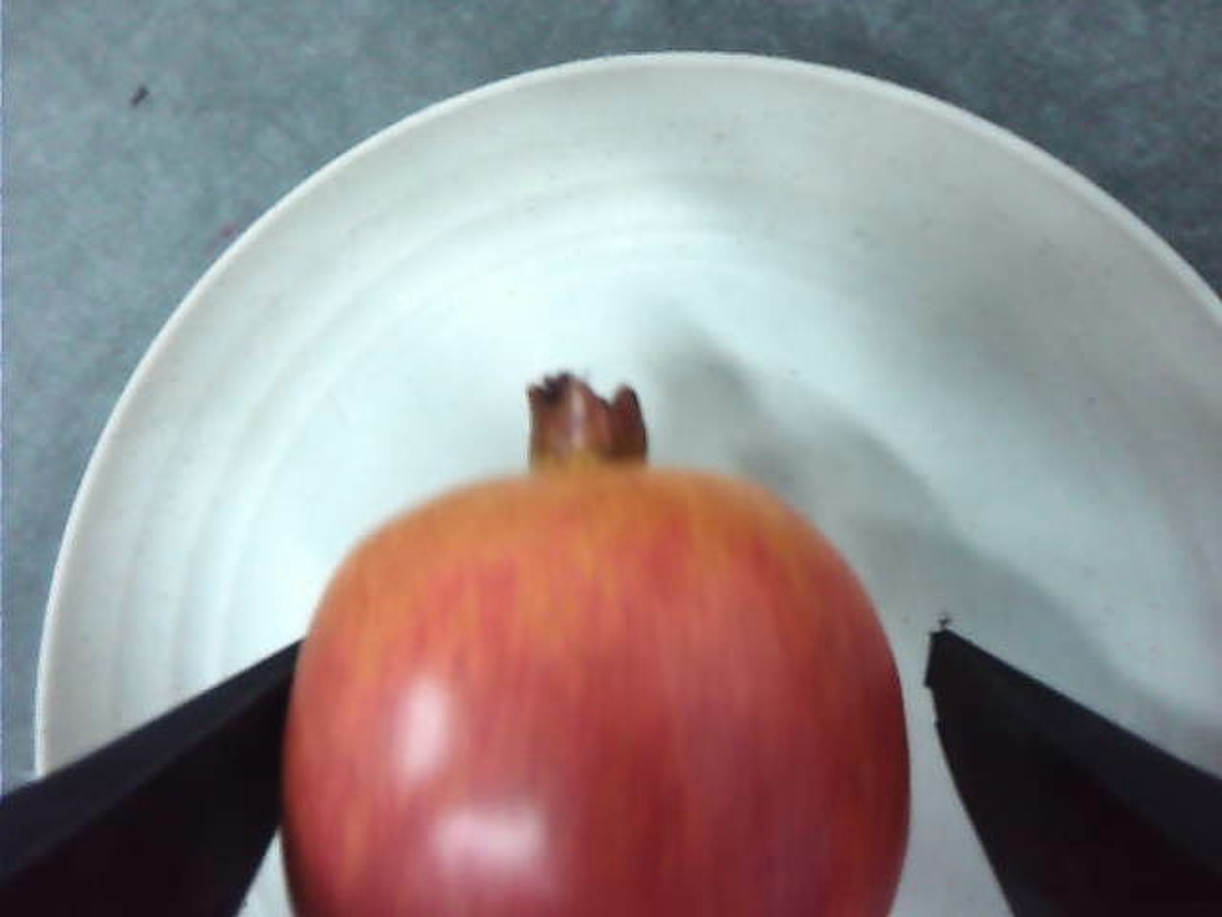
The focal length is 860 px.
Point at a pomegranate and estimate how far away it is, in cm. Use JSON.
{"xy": [596, 688], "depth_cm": 7.8}
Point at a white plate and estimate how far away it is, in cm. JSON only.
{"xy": [871, 310], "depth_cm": 14.9}
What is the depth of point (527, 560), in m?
0.086
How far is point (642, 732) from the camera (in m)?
0.077
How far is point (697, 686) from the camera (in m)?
0.079
